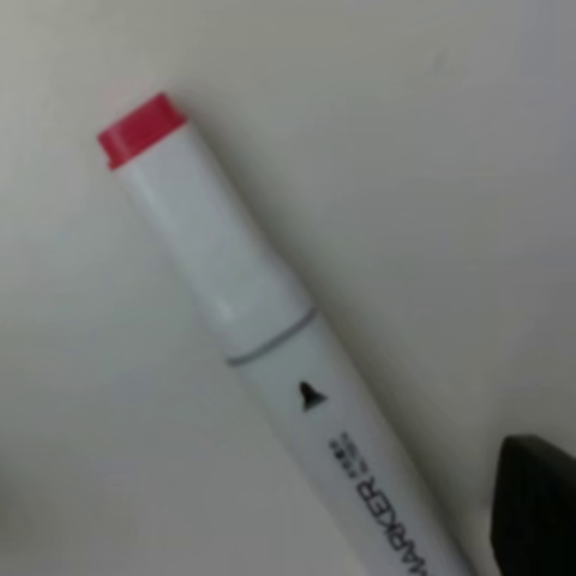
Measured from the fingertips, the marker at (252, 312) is 3.3cm away.
